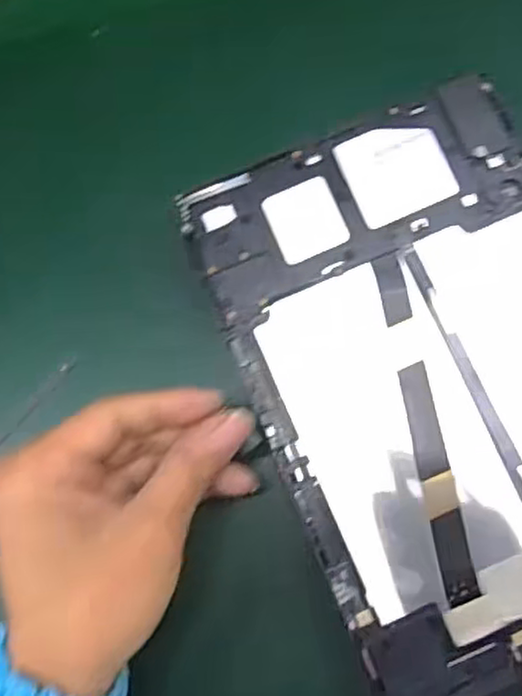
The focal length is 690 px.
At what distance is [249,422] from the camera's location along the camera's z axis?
0.861ft

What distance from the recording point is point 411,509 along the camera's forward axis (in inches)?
10.83

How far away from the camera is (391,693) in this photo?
0.262m

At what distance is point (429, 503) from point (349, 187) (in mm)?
139

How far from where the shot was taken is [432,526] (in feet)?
0.892

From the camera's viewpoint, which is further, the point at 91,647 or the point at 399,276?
the point at 399,276

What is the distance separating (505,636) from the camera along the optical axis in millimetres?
259

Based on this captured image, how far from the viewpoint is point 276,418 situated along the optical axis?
286mm

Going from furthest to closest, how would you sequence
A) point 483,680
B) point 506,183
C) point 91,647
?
point 506,183, point 483,680, point 91,647

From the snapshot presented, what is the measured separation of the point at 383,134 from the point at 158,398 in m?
0.151

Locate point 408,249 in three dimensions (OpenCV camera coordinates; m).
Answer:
(0.064, -0.042, 0.288)

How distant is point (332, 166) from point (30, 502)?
7.07 inches

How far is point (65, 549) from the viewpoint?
0.784ft

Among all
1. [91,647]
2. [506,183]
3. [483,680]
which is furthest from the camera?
[506,183]

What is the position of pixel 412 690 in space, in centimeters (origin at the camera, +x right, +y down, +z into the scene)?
(5.9, 13.3, 25.9)

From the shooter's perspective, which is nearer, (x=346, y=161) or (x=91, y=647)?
(x=91, y=647)

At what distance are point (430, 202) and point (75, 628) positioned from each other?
0.212 metres

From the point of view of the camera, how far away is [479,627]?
263mm

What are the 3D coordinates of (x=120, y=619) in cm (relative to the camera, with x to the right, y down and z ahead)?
(-4.5, 9.0, 23.4)

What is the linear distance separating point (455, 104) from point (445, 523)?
7.05 inches

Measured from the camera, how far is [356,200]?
0.298m

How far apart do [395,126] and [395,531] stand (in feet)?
0.573

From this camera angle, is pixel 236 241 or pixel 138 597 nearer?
pixel 138 597
